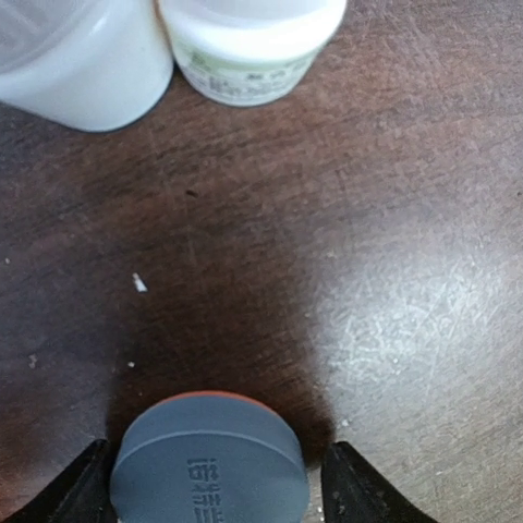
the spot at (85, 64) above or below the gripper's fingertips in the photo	Above.
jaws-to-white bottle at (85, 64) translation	Left by 0.7 inches, up by 3.7 inches, back by 0.6 inches.
